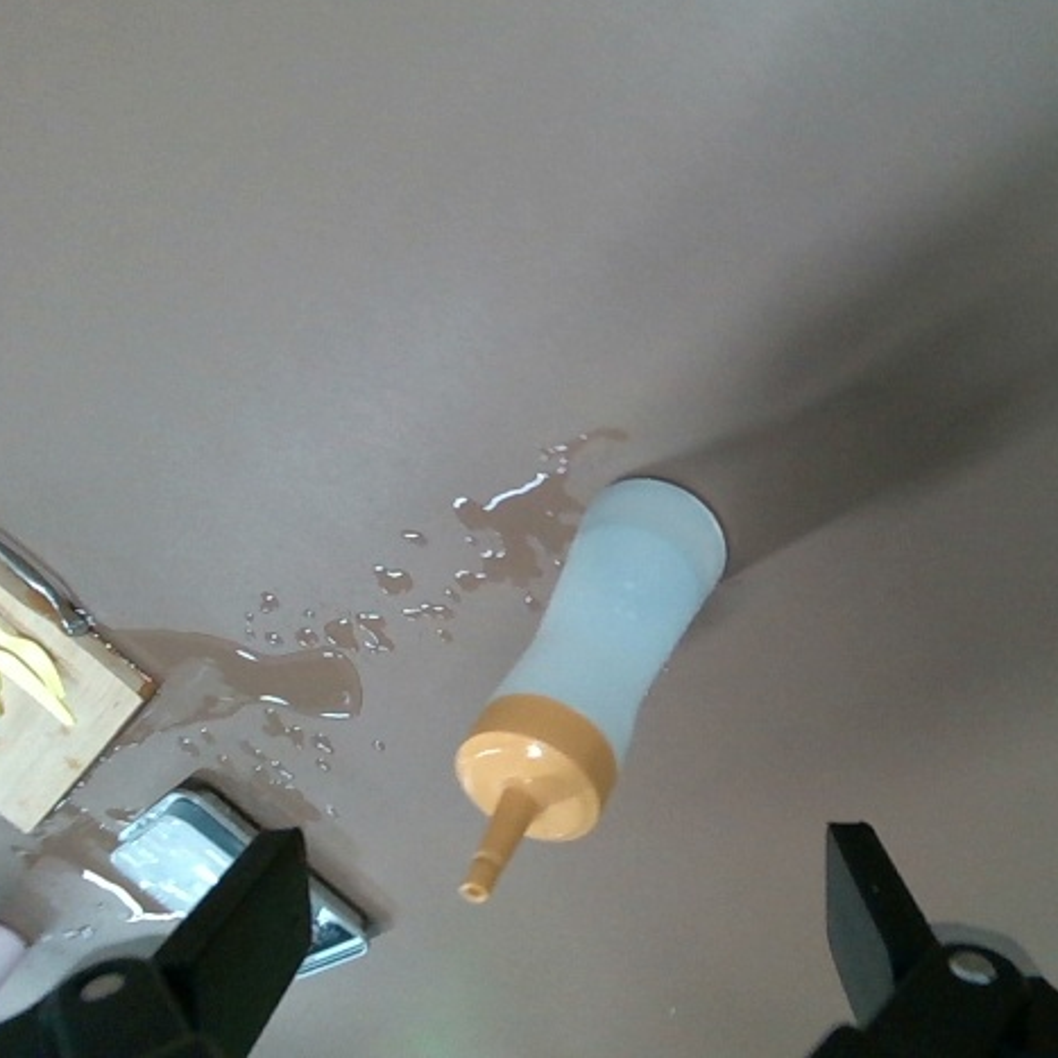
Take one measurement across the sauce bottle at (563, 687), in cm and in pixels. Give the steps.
Actual span ≈ 4.8 cm
Opposite edges: (518, 663), (633, 725)
Apparent span = √((633 - 518)² + (725 - 663)²) = 131 px
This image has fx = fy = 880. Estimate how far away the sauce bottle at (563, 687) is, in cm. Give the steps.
Distance from the camera = focal length · actual span / apparent span = 880 · 4.8 / 131 = 32.2 cm
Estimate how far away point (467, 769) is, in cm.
30.0
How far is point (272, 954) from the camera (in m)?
0.13
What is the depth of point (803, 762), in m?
0.47
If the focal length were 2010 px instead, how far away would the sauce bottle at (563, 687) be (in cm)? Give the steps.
Distance from the camera = focal length · actual span / apparent span = 2010 · 4.8 / 131 = 73.6 cm
